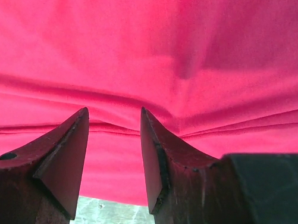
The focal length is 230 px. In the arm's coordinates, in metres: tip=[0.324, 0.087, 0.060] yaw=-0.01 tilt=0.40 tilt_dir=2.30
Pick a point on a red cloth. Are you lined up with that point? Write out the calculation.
Red cloth: pixel (123, 20)
Going straight down, the gripper lands at: (132, 76)
Error right in the image ≈ -0.006 m
Error up in the image ≈ 0.045 m
Image right, in the arm's axes = (cos(yaw), sin(yaw)) = (cos(-0.01), sin(-0.01)) = (1.000, -0.010)
Image up, in the arm's axes = (-sin(yaw), cos(yaw)) = (0.010, 1.000)
Move = error right × image right + error up × image up = -0.006 × (1.000, -0.010) + 0.045 × (0.010, 1.000) = (-0.006, 0.045) m
Target = tip + move = (0.324, 0.087) + (-0.006, 0.045) = (0.318, 0.132) m
Length of the move = √((-0.006)² + 0.045²) = 0.045 m
Lined up (within 0.02 m)? 0.045 ≥ 0.02, so no
